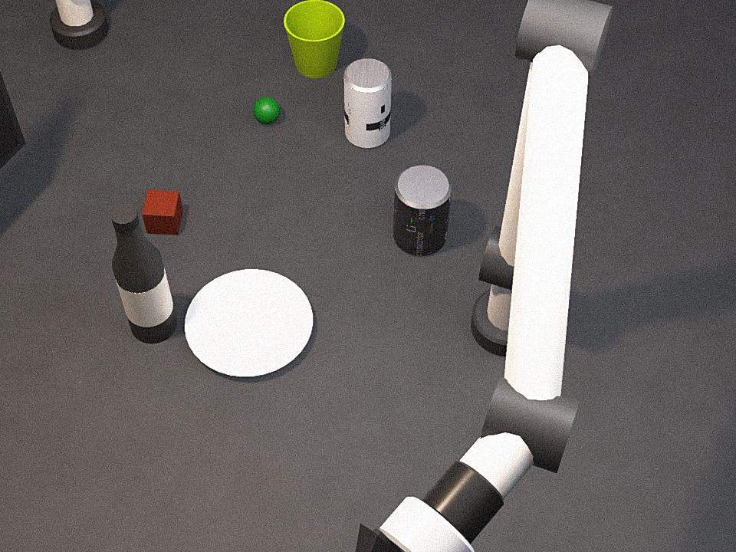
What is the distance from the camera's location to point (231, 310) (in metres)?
1.501

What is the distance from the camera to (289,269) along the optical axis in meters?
1.544

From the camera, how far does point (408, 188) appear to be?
1.484 metres

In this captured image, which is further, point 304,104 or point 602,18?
point 304,104

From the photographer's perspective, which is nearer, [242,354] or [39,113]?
[242,354]

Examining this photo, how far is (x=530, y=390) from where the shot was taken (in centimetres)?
103.7

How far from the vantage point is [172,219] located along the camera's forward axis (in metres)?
1.548

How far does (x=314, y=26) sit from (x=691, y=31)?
0.596 meters

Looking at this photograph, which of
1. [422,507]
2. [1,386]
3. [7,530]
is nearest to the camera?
[422,507]

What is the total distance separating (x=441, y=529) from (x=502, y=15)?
1.068 metres

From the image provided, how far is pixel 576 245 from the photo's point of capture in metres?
1.569

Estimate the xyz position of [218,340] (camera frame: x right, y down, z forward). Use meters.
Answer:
(-0.191, 0.082, 1.475)

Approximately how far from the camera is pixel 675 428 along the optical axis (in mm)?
1408

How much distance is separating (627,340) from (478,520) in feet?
1.782

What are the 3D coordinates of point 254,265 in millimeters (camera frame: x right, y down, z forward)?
(-153, -14, 1548)

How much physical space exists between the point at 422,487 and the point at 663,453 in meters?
0.296

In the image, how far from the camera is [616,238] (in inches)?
62.09
